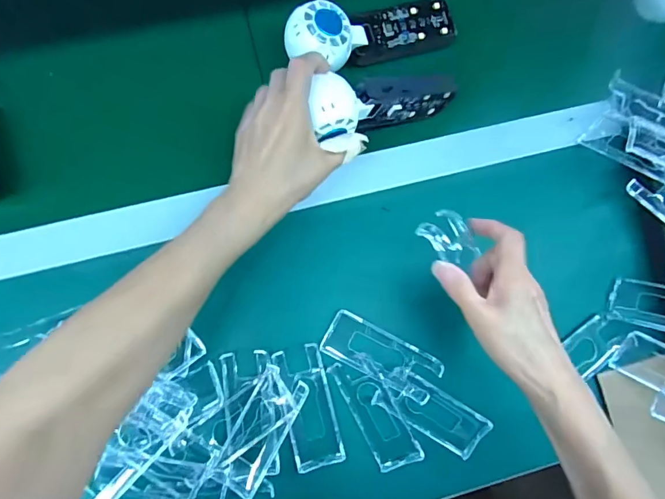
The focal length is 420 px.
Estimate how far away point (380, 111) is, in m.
0.349
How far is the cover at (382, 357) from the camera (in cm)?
38.7
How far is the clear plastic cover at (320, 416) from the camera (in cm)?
38.1
